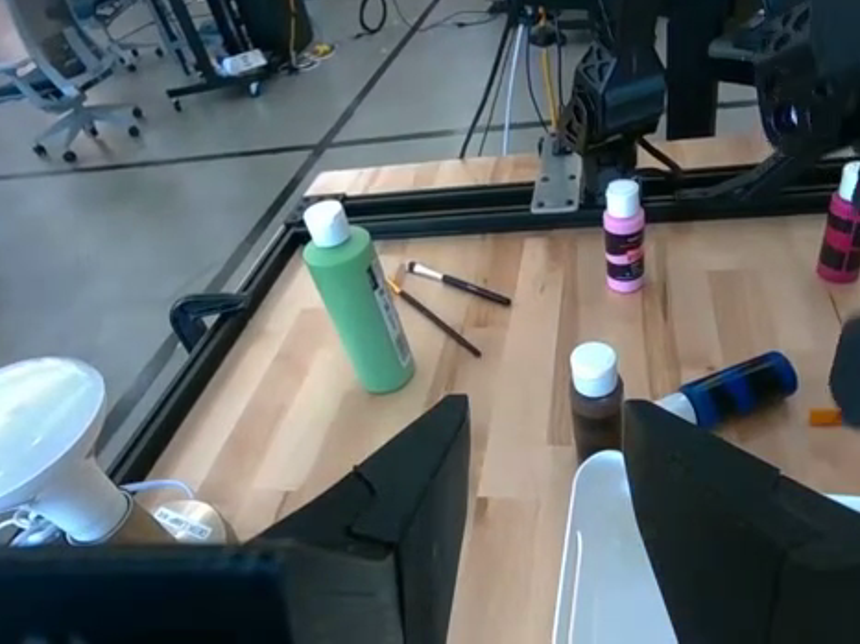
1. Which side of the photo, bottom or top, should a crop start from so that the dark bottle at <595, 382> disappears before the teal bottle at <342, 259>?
bottom
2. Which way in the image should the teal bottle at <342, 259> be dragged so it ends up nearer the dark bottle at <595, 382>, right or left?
right
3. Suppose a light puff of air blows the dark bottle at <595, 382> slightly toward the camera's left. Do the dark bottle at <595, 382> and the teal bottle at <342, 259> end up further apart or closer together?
closer together
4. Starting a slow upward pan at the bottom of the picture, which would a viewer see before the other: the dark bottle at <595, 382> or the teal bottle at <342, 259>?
the dark bottle
